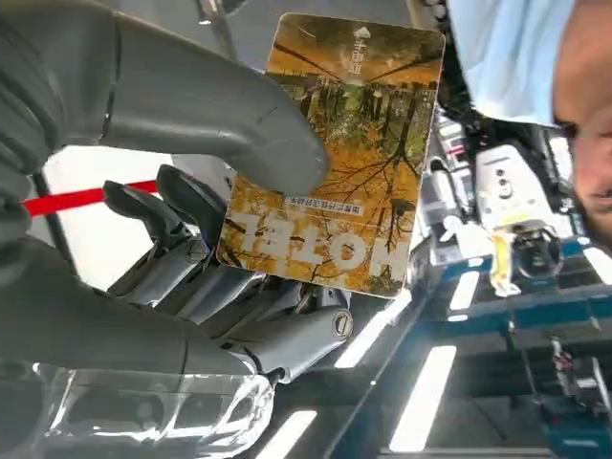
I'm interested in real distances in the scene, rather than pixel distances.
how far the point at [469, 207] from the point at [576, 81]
5 ft
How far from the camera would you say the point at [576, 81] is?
2 ft
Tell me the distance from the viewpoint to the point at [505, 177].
6 ft
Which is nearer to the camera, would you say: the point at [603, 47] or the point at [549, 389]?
The point at [603, 47]
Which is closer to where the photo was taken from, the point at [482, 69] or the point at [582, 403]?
The point at [482, 69]
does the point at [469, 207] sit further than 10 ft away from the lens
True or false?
False
